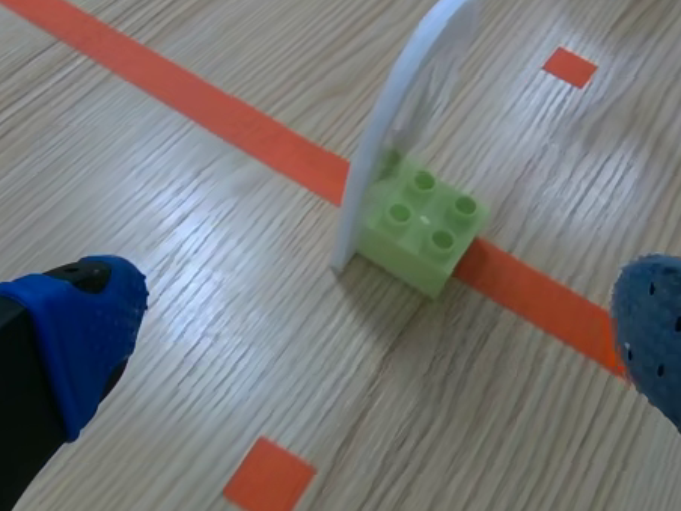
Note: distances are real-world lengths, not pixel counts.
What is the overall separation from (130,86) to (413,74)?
148 mm

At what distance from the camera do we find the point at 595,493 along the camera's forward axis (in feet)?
0.565

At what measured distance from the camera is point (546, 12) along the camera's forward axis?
0.281 meters

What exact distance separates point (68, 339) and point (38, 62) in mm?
207

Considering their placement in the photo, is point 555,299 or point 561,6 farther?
point 561,6

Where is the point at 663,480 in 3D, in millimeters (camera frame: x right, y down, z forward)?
(96, 67, 175)

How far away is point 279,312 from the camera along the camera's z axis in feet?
0.646

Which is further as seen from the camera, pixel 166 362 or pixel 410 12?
pixel 410 12

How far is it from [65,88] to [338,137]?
116mm

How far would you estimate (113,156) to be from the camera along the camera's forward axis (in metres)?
0.227

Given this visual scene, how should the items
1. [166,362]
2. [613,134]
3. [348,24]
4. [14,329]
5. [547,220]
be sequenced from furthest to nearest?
[348,24] → [613,134] → [547,220] → [166,362] → [14,329]

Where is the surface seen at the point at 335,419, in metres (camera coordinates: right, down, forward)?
(-0.002, 0.050, 0.180)

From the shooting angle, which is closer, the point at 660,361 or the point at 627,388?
the point at 660,361

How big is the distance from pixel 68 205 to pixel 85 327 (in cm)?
13.9

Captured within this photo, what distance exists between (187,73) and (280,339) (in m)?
0.129

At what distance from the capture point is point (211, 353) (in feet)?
0.619

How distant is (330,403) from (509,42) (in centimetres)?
18.5

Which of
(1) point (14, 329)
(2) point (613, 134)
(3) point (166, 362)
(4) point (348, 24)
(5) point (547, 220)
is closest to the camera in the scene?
(1) point (14, 329)

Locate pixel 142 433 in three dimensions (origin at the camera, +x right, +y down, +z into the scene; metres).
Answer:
(-0.059, 0.053, 0.175)

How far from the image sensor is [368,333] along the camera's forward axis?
19.4 cm

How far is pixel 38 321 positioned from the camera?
8.3 centimetres

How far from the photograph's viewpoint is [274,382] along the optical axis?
18.5 centimetres

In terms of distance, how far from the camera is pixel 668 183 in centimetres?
23.2
